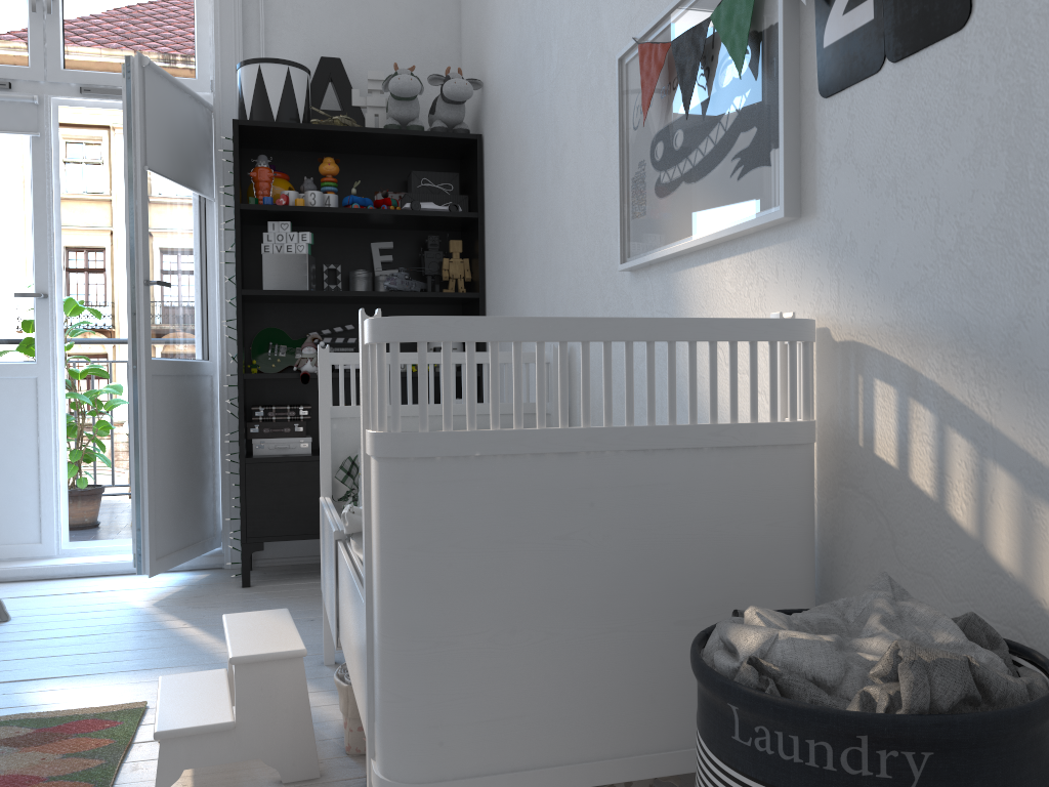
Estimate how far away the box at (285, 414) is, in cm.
347.5
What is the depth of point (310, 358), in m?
3.262
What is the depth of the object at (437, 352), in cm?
361.1
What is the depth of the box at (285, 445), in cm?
347.7
